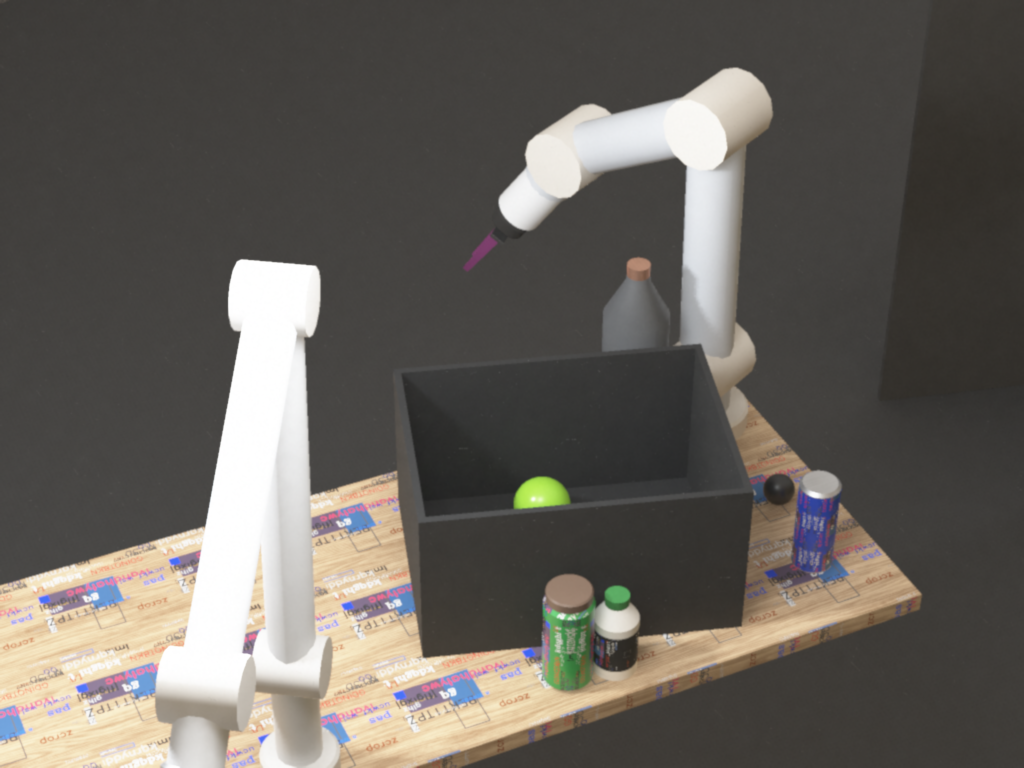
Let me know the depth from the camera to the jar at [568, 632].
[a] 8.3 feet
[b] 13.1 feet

a

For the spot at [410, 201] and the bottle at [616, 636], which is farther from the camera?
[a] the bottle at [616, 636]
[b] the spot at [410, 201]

b

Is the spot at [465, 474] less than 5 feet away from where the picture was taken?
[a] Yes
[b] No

b

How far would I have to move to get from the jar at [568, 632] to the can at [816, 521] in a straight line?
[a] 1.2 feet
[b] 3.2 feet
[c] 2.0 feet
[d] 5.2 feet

a

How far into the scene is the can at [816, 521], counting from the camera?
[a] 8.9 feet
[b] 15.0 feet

a

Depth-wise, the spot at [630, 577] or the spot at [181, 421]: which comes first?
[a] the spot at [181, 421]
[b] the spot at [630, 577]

b

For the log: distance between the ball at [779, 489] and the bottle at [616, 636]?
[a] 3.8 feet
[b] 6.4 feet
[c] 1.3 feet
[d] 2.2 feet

c

